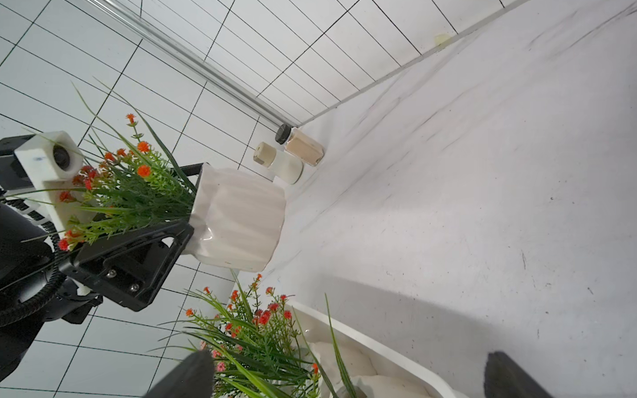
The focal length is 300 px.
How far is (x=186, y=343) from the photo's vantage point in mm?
831

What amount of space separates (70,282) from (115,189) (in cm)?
12.1

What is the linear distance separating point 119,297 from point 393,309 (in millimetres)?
278

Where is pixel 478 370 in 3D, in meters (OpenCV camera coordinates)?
(0.144, 0.143, 0.255)

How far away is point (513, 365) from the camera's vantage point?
81 mm

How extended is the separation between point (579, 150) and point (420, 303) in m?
0.21

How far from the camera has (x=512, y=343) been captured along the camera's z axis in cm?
24.0

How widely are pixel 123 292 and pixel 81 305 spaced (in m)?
0.12

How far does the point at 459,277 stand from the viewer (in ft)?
1.00

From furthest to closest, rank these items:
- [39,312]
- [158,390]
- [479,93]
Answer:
[479,93]
[39,312]
[158,390]

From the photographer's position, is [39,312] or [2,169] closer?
[2,169]

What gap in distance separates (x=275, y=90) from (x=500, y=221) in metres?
0.71

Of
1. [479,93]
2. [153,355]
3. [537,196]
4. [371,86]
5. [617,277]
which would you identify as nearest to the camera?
[617,277]

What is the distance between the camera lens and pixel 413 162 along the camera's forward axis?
1.432ft

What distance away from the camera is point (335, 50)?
0.63 m

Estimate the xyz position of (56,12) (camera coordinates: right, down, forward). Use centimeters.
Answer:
(-58.6, -39.5, 73.7)

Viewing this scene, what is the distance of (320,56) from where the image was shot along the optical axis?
66.3 cm

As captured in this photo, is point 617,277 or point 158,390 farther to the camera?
point 617,277

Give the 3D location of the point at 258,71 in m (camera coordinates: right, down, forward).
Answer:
(-0.152, -0.314, 0.807)

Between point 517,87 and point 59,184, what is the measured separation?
18.02 inches

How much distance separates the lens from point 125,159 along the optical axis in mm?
272

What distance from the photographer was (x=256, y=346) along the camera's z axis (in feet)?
1.06
